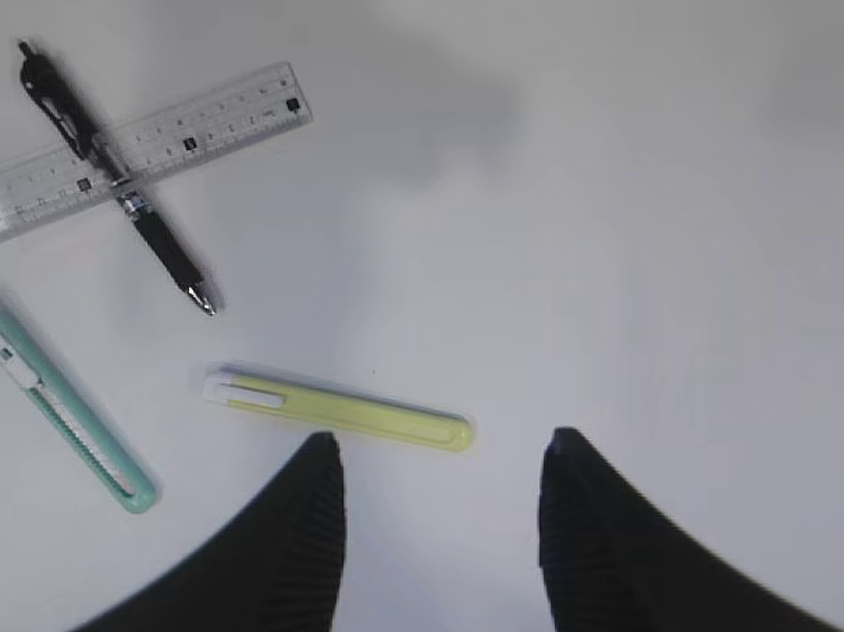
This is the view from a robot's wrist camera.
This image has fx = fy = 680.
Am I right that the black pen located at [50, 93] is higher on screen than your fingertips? Yep.
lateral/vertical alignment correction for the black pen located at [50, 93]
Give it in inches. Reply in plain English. Getting the TCP in line with the black pen located at [50, 93] takes 6.6 inches left and 1.3 inches up.
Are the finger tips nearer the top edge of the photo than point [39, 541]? Yep.
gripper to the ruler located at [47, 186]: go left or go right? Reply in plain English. To line up with the ruler located at [47, 186], the gripper must shift left.
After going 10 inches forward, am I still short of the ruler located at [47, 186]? Nope.
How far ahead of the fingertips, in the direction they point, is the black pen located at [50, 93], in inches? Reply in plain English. For the fingertips to be even with the black pen located at [50, 93], the arm must advance 8.8 inches.
